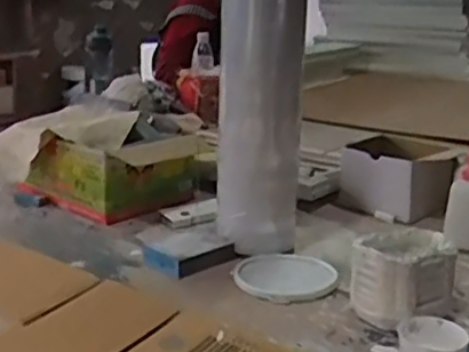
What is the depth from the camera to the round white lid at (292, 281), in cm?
90.0
